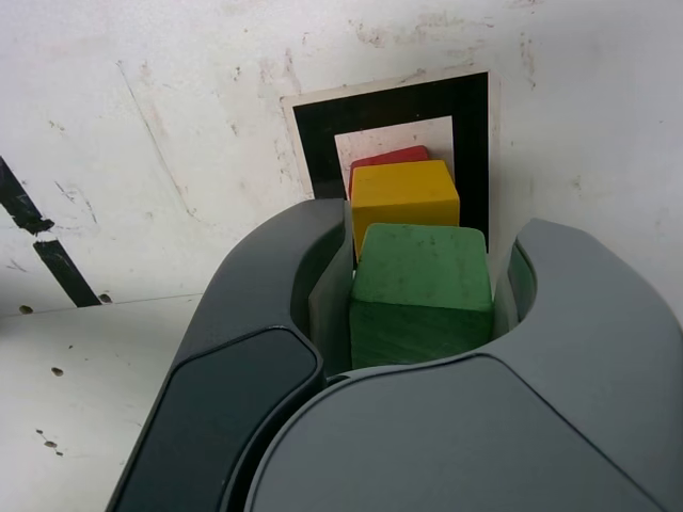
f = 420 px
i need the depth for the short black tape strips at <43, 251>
272 millimeters
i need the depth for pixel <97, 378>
344 millimeters
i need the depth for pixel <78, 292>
292 millimeters
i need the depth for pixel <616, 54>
194 millimeters
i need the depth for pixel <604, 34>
189 millimeters
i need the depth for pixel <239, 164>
233 millimeters
